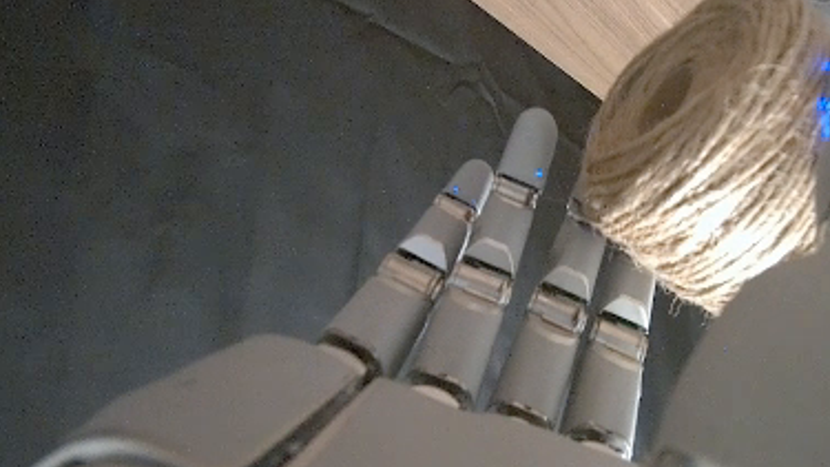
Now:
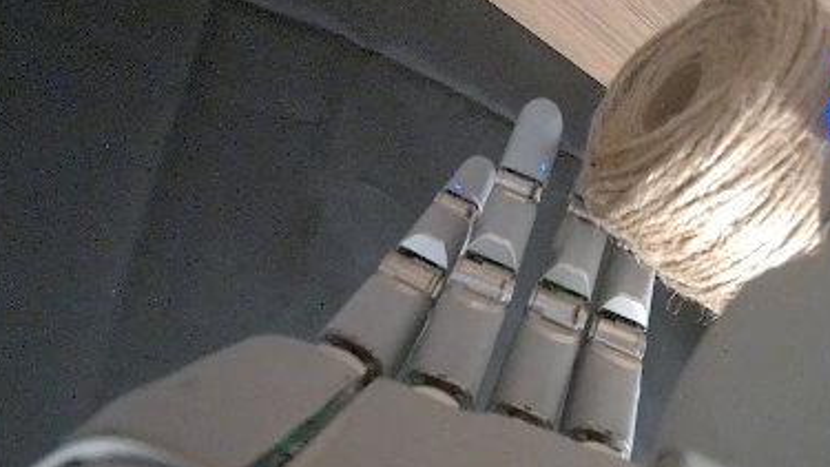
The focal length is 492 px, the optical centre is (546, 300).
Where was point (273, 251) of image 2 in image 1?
[41, 127]
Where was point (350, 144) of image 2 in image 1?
[121, 5]
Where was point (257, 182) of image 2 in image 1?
[3, 45]
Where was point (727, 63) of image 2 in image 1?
moved
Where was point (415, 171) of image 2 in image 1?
[208, 40]
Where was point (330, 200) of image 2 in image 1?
[107, 69]
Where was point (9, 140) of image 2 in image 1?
out of view
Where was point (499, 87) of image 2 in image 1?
out of view
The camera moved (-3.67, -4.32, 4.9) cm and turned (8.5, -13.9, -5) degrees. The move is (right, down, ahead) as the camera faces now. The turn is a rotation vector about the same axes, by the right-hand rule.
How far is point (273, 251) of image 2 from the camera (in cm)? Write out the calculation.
Same point in image 1: (41, 127)
Lens distortion: small, but non-square pixels can throw off triangulation
Depth ~ 36.0 cm
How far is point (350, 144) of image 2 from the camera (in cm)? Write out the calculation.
Same point in image 1: (121, 5)
Lens distortion: small, but non-square pixels can throw off triangulation
Depth ~ 37.9 cm
